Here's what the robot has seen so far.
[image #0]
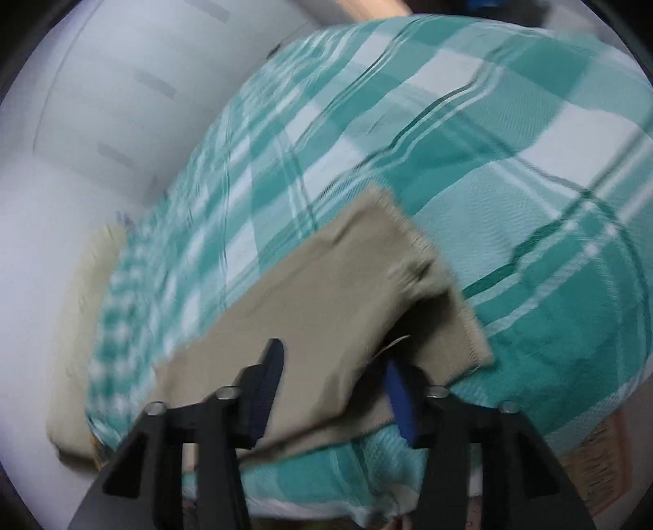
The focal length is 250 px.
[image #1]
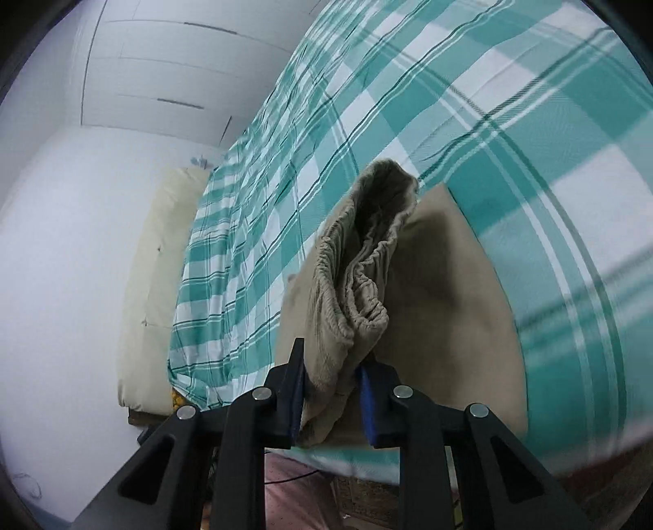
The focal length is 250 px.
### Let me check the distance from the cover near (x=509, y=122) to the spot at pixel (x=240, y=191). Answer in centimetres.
106cm.

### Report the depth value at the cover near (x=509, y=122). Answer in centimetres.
14cm.

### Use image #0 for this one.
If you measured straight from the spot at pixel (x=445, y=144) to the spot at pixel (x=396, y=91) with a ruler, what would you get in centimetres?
11cm.

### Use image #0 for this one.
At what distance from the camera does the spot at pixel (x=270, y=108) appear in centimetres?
47cm.

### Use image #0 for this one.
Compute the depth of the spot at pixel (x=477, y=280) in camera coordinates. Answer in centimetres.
13cm.

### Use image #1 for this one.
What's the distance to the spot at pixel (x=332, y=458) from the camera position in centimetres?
26cm.

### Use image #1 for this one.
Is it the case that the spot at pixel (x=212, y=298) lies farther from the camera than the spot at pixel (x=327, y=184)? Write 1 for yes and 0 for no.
1

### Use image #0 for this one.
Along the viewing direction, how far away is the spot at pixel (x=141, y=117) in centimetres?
138cm.

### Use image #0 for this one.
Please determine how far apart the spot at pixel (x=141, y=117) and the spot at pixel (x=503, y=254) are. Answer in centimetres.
256cm.

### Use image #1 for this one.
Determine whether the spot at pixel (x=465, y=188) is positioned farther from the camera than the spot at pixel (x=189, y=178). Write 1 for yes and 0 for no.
0

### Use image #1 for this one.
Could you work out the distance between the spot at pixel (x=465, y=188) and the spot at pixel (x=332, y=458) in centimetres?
34cm.

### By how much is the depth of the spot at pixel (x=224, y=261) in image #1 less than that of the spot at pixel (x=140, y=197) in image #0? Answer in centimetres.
99cm.

